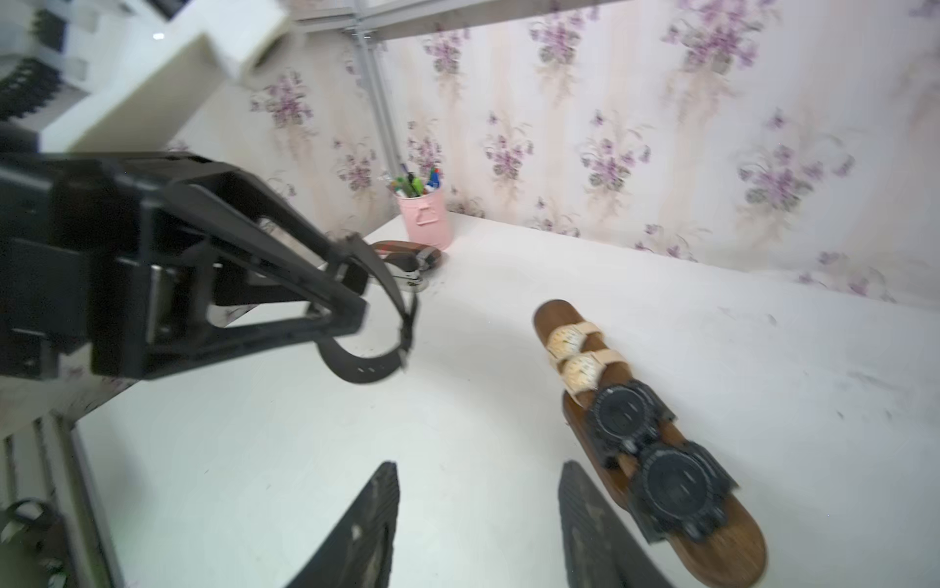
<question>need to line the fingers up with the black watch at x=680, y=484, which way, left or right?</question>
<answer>From what I can see, right.</answer>
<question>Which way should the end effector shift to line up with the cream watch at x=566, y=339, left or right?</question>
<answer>I'm going with right.</answer>
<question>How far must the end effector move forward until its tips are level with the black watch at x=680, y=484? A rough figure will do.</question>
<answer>That'd be 8 cm.</answer>
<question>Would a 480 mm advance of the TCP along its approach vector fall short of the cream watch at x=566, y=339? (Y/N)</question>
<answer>N.</answer>
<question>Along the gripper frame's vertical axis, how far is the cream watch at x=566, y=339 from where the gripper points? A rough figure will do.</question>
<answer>Go 10 cm down.</answer>
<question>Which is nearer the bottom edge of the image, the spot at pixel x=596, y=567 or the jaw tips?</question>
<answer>The spot at pixel x=596, y=567 is closer to the bottom edge than the jaw tips.</answer>
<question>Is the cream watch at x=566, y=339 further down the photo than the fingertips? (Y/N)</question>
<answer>N.</answer>
